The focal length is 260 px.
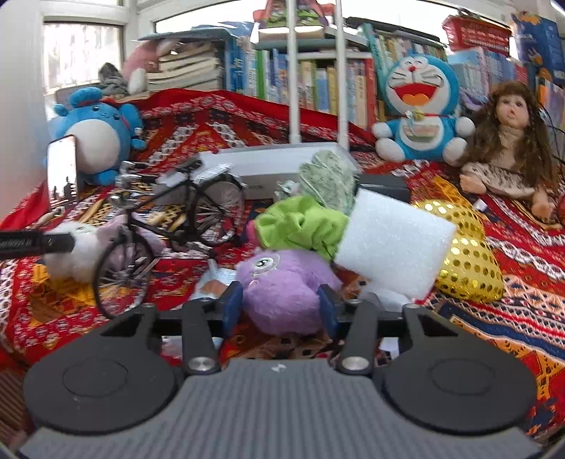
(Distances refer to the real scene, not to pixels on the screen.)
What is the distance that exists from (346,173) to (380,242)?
0.490 feet

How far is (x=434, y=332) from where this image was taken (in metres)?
0.07

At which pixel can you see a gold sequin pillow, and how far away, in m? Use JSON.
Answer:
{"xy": [466, 258], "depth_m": 0.156}

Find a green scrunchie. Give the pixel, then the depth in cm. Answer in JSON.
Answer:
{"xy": [304, 226], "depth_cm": 18.8}

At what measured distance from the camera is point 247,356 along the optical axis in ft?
0.49

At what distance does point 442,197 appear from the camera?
331 mm

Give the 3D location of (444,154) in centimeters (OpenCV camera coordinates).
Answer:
(31.0, -13.3, 41.3)

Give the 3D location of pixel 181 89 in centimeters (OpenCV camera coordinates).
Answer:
(-22.7, -31.4, 52.0)

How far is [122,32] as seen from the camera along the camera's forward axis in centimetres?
61.0

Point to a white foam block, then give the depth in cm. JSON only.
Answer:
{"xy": [392, 244], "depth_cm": 14.7}

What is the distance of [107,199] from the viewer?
40.6cm

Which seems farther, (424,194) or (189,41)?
(189,41)

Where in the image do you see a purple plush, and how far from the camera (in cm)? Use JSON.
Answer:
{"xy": [286, 290], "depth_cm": 13.1}

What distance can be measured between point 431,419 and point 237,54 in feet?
2.14

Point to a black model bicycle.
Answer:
[173, 226]

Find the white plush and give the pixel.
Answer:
(78,247)

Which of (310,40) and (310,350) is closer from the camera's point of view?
(310,350)

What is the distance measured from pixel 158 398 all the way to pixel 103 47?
3.171ft

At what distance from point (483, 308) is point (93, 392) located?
23.3 centimetres

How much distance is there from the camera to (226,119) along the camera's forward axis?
1.837 feet

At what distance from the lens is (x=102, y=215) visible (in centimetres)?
36.1

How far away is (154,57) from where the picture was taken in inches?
20.53
